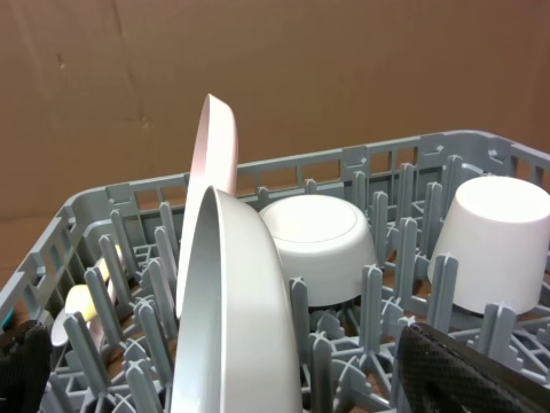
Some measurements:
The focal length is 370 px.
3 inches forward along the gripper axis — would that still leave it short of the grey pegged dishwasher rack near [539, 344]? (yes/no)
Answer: yes
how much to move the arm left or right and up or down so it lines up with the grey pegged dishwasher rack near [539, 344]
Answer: right 9 inches, then down 5 inches
